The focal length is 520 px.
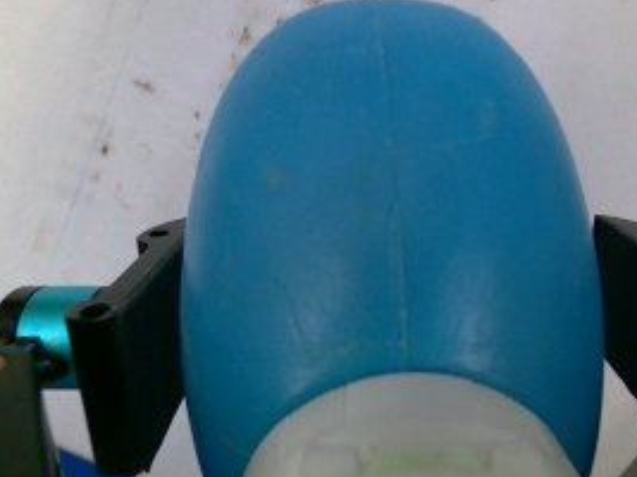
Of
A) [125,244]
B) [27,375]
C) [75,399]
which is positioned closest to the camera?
[27,375]

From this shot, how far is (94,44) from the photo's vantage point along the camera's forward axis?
0.21 meters

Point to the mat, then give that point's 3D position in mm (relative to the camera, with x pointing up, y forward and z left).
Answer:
(27, 94), at (58, 216, 117)

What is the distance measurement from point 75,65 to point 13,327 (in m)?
0.16

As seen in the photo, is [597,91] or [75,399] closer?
[597,91]

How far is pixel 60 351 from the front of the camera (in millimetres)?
77

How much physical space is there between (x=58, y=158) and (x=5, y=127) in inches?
0.92

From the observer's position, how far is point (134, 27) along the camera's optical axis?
0.20 metres

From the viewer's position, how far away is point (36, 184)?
228 mm

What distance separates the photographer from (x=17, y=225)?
9.21 inches

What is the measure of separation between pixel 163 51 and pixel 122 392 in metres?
0.17

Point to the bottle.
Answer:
[385,225]

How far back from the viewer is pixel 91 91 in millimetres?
214

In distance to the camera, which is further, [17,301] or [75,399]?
[75,399]

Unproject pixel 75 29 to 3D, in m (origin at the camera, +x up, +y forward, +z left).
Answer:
(0.081, 0.207, 0.094)

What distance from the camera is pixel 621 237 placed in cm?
8.9

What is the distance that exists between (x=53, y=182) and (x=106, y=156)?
1.04 inches

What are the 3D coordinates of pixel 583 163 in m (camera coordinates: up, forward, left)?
(0.032, 0.213, -0.113)

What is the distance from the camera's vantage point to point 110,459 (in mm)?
77
